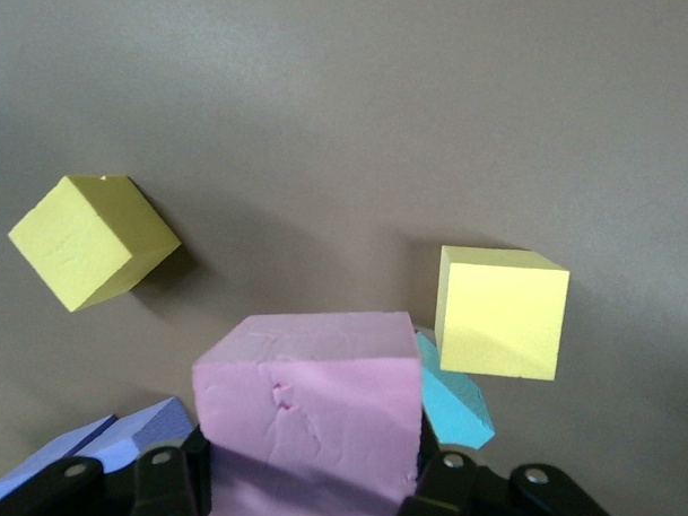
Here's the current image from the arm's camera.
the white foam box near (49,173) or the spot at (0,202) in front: Not in frame.
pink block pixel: (311,425)
